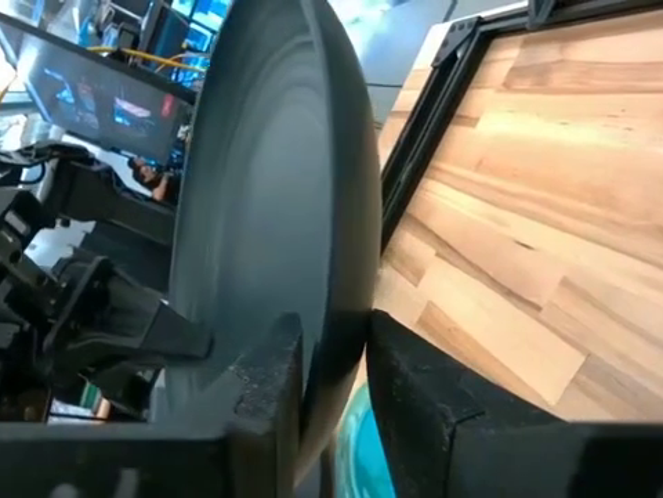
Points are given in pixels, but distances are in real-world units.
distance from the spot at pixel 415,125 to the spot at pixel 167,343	48.6 centimetres
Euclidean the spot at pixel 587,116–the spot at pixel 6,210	42.4 centimetres
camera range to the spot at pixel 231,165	23.7 centimetres
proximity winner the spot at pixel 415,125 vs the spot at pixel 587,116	the spot at pixel 587,116
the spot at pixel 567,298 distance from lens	34.7 centimetres
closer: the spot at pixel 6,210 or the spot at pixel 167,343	the spot at pixel 6,210
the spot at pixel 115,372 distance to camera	25.3 centimetres
